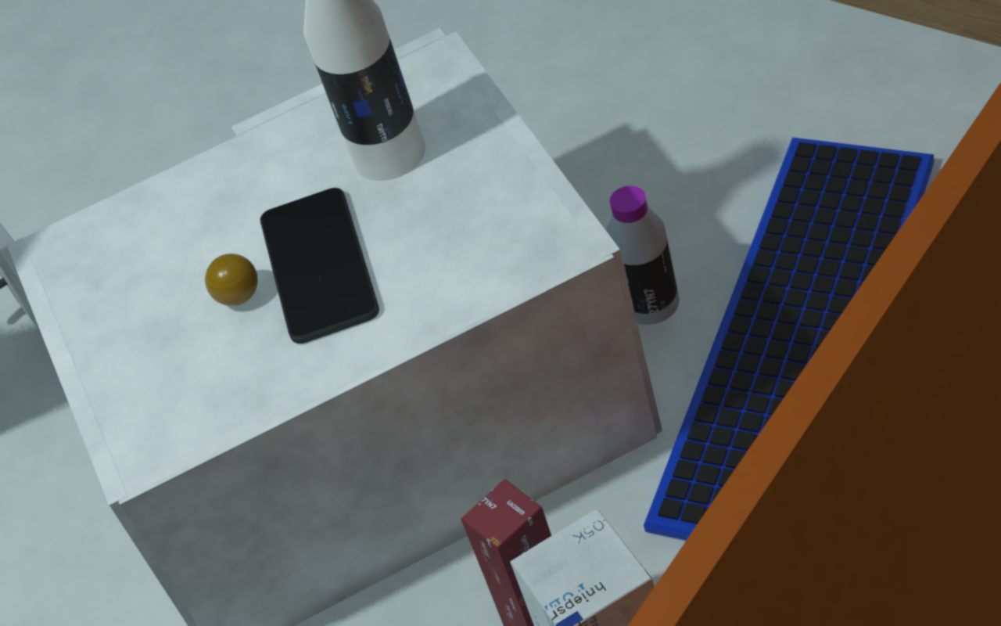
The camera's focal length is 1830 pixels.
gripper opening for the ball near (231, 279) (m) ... 0.04
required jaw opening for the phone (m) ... 0.07
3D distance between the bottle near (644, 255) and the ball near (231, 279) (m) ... 0.36
